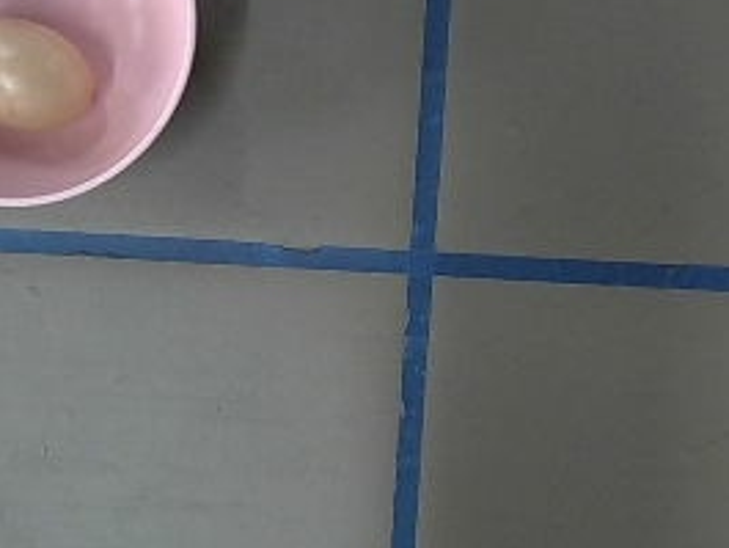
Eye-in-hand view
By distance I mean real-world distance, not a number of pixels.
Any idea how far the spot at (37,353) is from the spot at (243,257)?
about 9.5cm
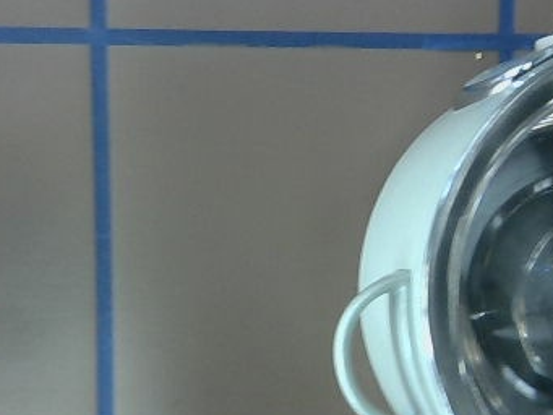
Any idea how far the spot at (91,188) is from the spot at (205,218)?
about 6.9cm
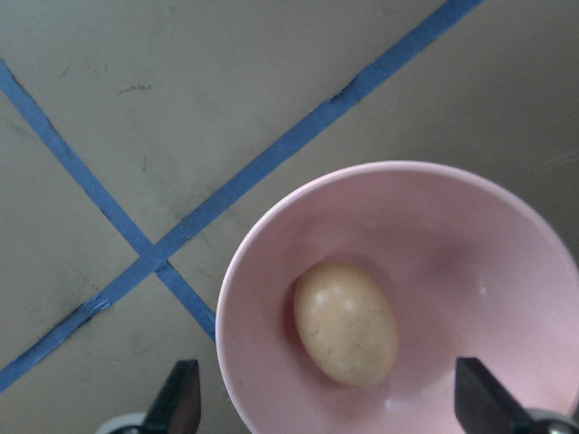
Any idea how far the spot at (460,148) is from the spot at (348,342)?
about 10.1cm
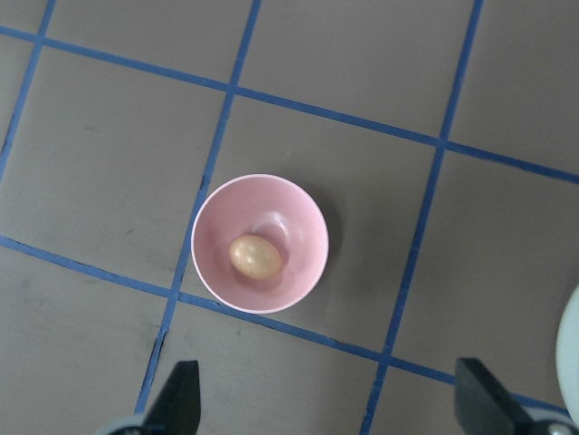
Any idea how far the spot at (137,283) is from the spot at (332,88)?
about 31.0cm
